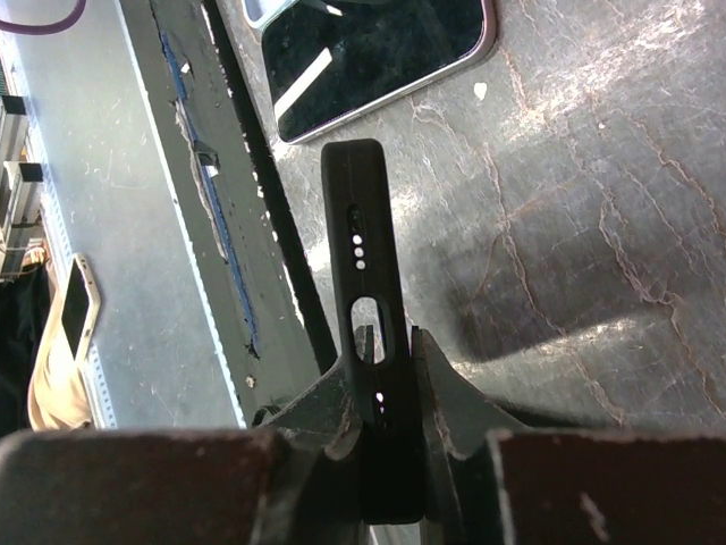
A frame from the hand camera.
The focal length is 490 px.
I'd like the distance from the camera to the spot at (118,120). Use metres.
about 0.494m

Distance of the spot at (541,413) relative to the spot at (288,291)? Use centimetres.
about 18.3cm

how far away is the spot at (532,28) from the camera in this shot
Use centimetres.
about 18.1cm

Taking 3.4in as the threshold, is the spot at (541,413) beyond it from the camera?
yes

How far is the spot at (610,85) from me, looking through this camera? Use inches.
about 6.4in

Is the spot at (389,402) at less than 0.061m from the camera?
no

